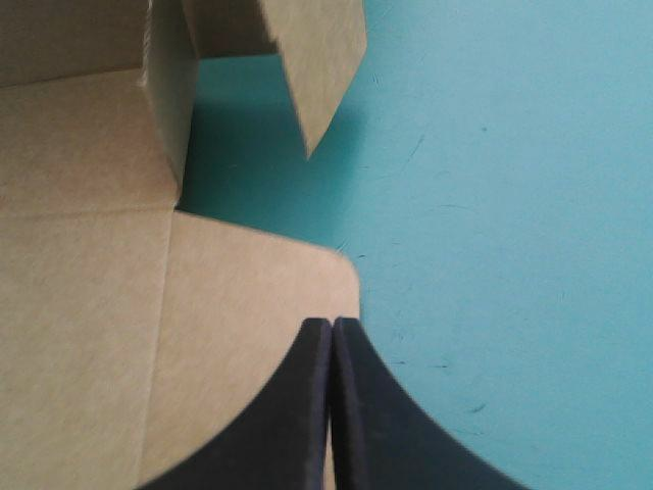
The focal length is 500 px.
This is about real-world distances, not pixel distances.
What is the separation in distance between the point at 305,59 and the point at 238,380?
0.497 feet

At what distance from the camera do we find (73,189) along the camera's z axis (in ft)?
0.968

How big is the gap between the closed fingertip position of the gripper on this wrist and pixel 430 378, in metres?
0.134

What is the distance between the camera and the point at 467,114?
0.993 ft

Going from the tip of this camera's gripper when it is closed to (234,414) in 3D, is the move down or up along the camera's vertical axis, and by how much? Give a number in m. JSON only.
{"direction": "down", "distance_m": 0.058}

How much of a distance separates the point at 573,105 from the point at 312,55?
169 mm

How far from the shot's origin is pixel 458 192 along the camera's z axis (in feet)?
0.922

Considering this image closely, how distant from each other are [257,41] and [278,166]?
8.0 cm

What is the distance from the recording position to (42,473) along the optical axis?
9.16 inches

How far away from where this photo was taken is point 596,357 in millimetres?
240

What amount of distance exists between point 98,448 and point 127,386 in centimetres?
2.9

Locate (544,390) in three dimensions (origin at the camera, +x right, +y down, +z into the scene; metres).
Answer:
(0.101, 0.078, 0.235)

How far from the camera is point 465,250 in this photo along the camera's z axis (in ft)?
0.874

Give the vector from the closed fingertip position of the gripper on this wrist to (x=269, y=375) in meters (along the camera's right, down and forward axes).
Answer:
(-0.028, 0.041, 0.118)

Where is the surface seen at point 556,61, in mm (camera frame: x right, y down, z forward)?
(143, -99, 315)

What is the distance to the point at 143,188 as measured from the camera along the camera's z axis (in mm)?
291

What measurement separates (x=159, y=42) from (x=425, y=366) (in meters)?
0.204

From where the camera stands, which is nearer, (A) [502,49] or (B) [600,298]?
(B) [600,298]

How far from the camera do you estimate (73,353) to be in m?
0.255

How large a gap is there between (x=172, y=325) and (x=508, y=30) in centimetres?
27.2

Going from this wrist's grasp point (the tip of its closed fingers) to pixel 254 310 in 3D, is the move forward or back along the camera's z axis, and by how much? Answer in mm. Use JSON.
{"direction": "forward", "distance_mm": 134}

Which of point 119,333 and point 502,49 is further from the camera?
point 502,49

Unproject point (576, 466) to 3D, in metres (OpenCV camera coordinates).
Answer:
(0.109, 0.106, 0.221)

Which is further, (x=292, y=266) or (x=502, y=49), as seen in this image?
(x=502, y=49)

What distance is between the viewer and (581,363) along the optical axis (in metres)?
0.239
